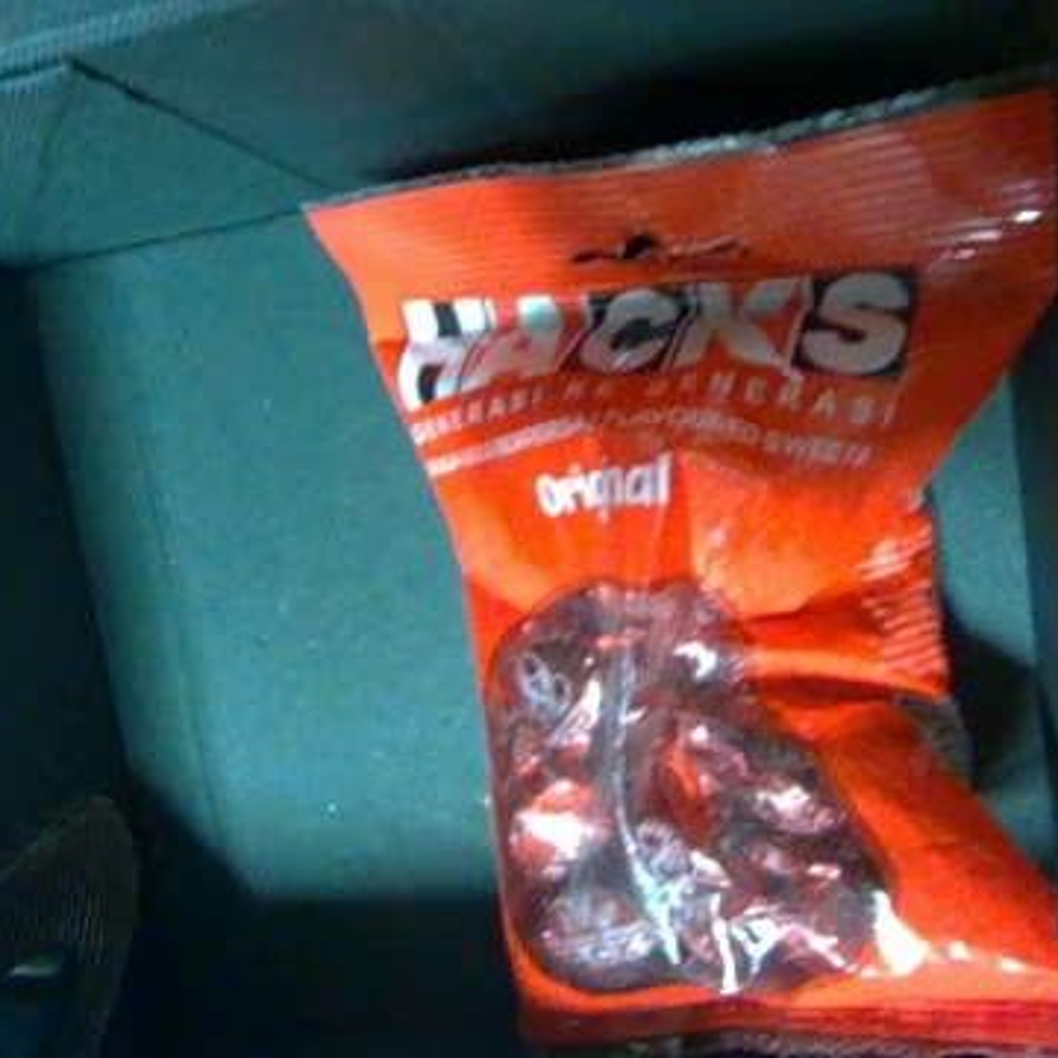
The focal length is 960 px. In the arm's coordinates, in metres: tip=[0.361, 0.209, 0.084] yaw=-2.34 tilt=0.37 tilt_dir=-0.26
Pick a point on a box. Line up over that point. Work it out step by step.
Box: pixel (69, 559)
Going straight down, the gripper lands at: (663, 703)
Offset right in the image ≈ -0.131 m
Offset up in the image ≈ 0.015 m
Image right, in the arm's axes = (cos(yaw), sin(yaw)) = (cos(-2.34), sin(-2.34)) = (-0.696, -0.718)
Image up, in the arm's axes = (-sin(yaw), cos(yaw)) = (0.718, -0.696)
Move = offset right × image right + offset up × image up = -0.131 × (-0.696, -0.718) + 0.015 × (0.718, -0.696) = (0.102, 0.084) m
New position = tip + move = (0.361, 0.209) + (0.102, 0.084) = (0.463, 0.293) m
Length of the move = √(0.102² + 0.084²) = 0.132 m
Already lined up (within 0.02 m)? 0.132 ≥ 0.02, so no
